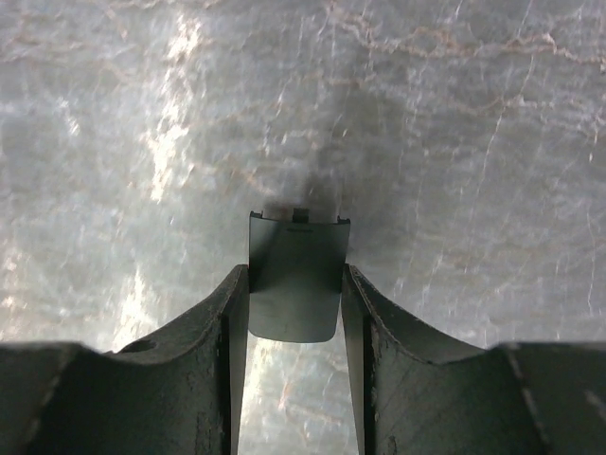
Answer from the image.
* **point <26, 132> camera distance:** 0.141 m
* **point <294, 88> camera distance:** 0.130 m
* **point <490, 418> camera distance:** 0.039 m
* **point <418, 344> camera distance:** 0.073 m
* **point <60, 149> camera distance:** 0.144 m
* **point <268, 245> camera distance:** 0.142 m
